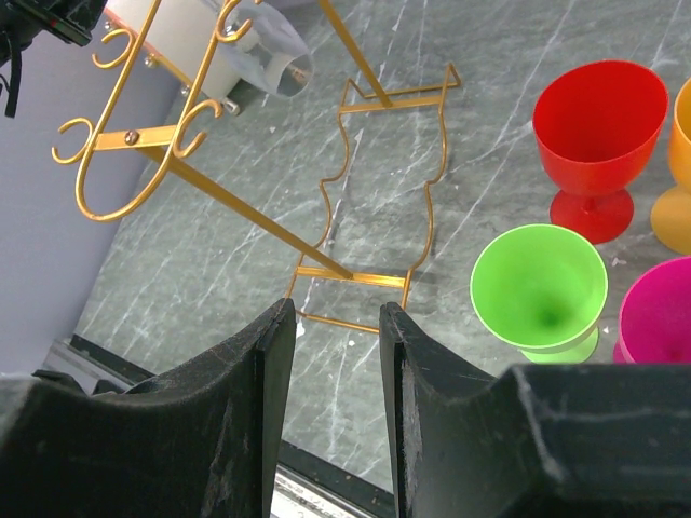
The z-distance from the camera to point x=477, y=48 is 56.8 cm.
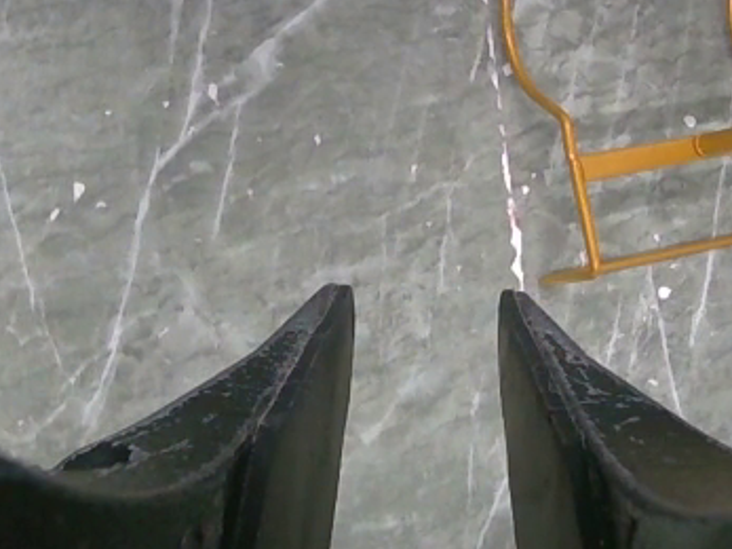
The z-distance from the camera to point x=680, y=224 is 42.6 cm.
